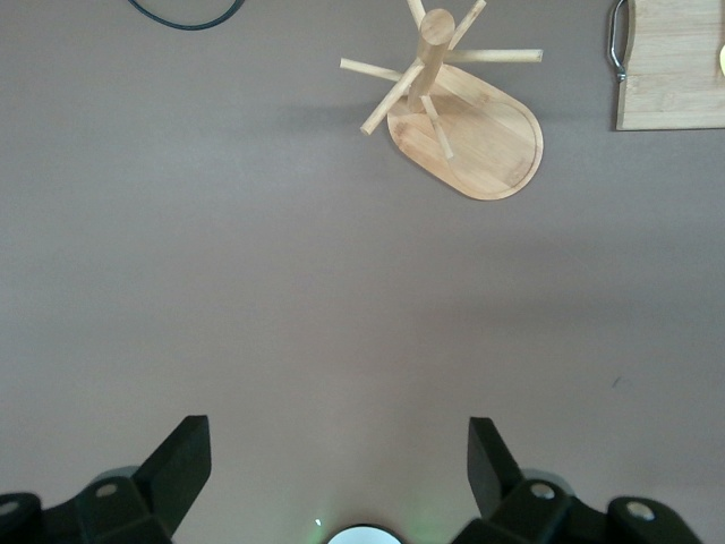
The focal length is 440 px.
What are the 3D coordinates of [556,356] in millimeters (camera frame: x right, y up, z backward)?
(282, -118, -647)

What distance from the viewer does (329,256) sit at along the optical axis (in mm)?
640

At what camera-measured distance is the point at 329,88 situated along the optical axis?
59.6cm

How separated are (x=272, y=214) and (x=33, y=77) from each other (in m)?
0.387

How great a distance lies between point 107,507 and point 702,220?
733 mm

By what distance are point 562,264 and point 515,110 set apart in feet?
0.729

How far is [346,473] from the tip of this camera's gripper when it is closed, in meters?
0.599

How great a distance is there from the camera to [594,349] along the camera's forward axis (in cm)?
64.2

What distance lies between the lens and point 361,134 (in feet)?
1.981

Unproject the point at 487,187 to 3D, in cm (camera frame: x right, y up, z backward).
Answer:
(16.6, 12.2, -59.8)

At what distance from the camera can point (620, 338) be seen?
2.087 feet

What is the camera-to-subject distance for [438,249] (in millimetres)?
628

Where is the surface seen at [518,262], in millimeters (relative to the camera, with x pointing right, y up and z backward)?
(216, 21, -624)

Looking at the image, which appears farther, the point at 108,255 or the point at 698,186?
the point at 108,255

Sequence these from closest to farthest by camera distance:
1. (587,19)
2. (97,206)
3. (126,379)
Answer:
1. (587,19)
2. (97,206)
3. (126,379)

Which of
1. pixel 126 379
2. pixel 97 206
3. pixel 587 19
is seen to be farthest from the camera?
pixel 126 379

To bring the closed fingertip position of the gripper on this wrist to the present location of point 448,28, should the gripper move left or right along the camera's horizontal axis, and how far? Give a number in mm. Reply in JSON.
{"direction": "right", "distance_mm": 69}

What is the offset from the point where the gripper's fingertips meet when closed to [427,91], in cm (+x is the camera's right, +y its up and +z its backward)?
(7.5, 25.9, -29.9)

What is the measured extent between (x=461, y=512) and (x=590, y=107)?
2.092 feet

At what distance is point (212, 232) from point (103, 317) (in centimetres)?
22.7

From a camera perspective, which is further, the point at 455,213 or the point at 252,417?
the point at 252,417

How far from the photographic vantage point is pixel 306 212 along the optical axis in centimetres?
63.0

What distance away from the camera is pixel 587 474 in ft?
2.232

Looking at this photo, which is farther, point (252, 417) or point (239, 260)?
point (252, 417)

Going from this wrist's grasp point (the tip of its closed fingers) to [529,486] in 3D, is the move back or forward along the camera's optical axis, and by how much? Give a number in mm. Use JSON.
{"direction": "back", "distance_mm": 56}

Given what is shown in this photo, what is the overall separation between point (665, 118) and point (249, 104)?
55.1 centimetres

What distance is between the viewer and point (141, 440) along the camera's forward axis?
0.717 m
